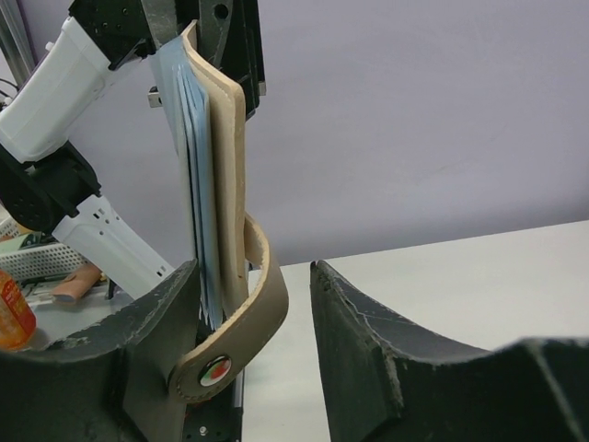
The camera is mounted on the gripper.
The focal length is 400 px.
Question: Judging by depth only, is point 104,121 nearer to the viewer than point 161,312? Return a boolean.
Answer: false

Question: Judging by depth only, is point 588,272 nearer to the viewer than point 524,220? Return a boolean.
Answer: true

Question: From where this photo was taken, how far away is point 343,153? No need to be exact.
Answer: about 30 inches

